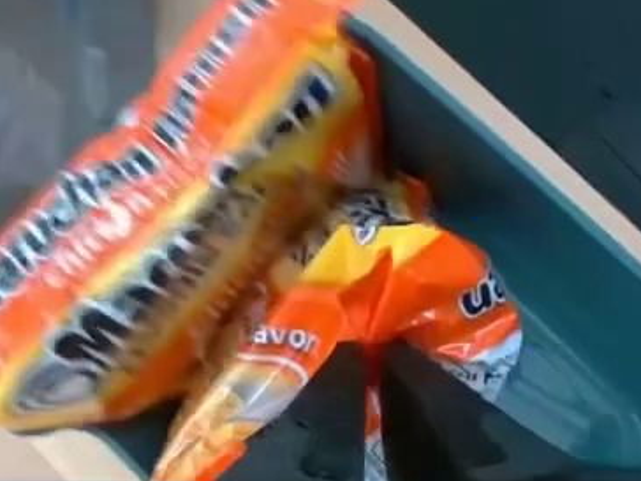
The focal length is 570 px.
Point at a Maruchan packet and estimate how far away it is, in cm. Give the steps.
Pixel: (67, 335)
Edges: (55, 181), (217, 326)
Apparent span = √((217 - 55)² + (326 - 181)²) = 217 px
Physical span ≈ 4.8 cm
Depth = focal length · physical span / apparent span = 570 · 4.8 / 217 = 12.6 cm
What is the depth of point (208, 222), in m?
0.118
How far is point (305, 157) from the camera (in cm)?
12.4
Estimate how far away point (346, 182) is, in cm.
13.6
